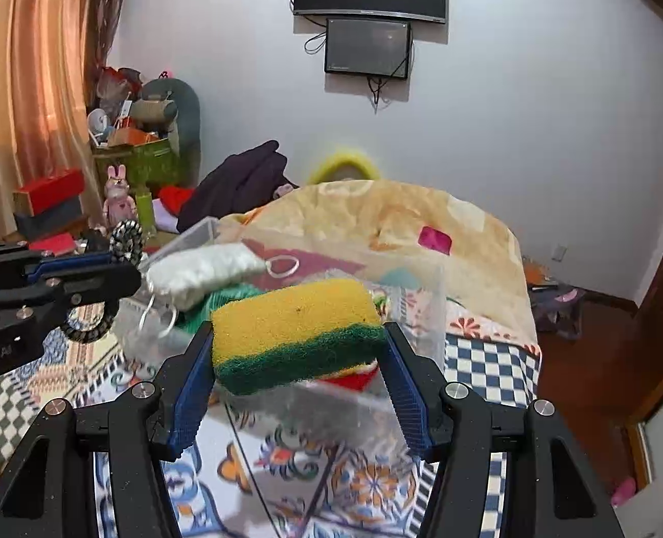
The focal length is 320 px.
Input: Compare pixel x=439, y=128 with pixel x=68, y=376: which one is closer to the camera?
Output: pixel x=68, y=376
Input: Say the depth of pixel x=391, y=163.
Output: 4.9 feet
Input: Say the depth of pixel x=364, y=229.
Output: 2.5 feet
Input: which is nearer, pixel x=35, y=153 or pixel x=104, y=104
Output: pixel x=35, y=153
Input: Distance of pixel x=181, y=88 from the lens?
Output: 4.7 feet
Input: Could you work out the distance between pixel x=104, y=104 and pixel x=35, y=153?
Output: 1.9 feet
